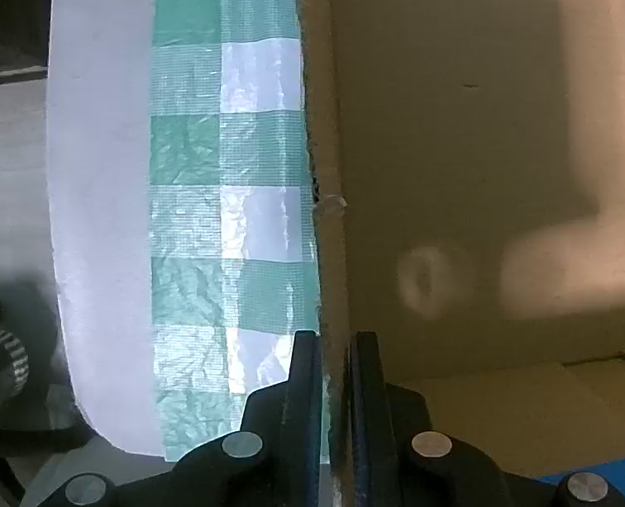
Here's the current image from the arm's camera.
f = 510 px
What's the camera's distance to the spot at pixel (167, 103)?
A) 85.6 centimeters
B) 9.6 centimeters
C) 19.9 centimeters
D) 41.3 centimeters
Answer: C) 19.9 centimeters
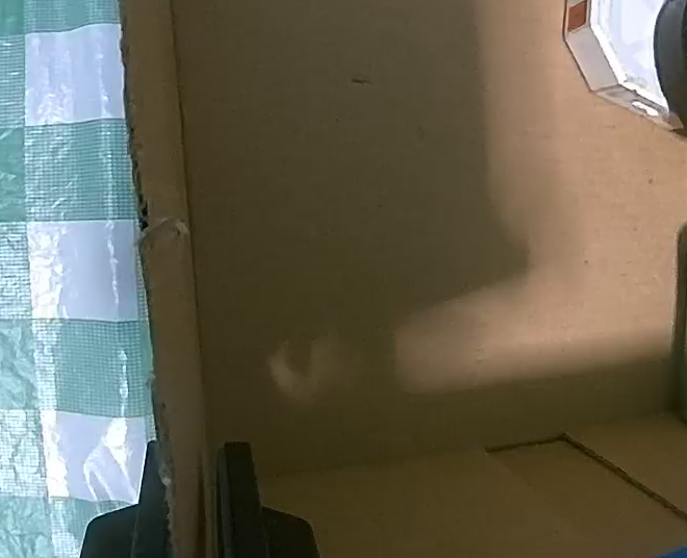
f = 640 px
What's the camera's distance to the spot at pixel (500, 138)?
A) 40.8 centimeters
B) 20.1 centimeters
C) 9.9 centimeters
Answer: B) 20.1 centimeters
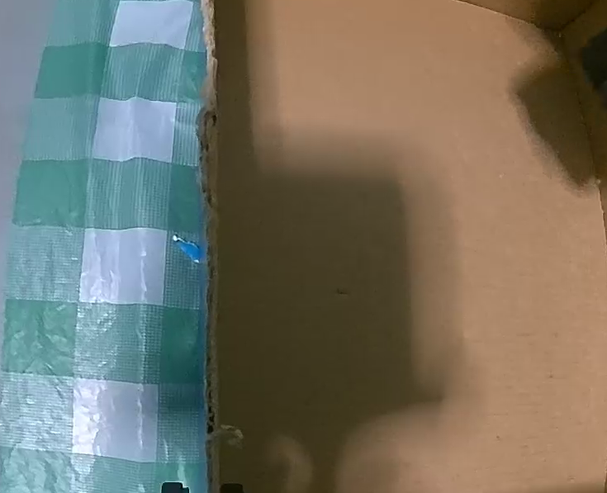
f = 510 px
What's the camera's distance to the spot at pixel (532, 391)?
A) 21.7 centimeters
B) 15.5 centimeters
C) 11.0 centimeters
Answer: A) 21.7 centimeters
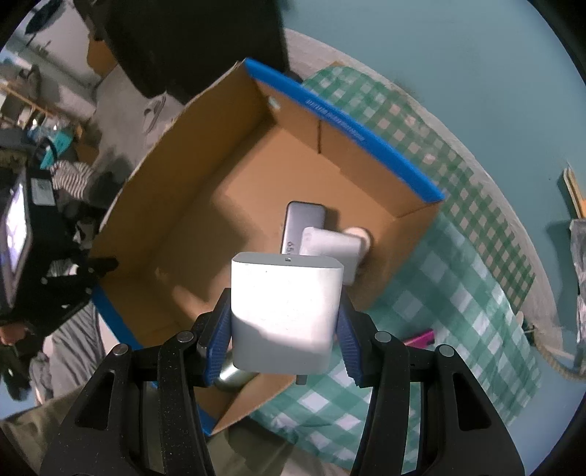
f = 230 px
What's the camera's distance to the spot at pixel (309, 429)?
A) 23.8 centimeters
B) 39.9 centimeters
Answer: A) 23.8 centimeters
